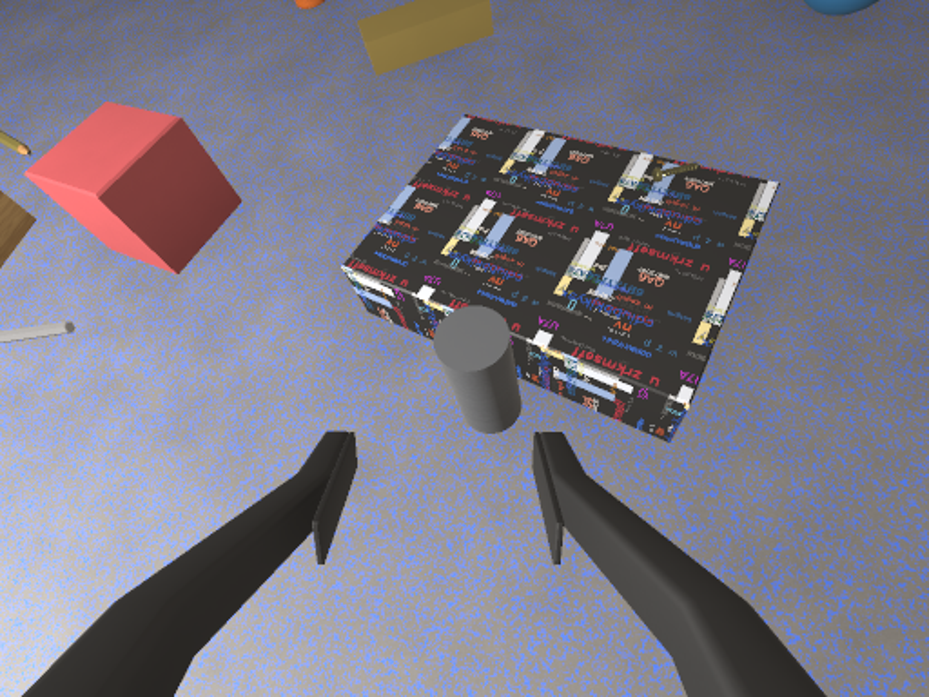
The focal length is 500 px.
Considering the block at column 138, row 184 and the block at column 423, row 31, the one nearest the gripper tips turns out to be the block at column 138, row 184.
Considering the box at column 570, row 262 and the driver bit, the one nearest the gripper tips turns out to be the box.
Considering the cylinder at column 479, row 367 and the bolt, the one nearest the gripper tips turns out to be the cylinder.
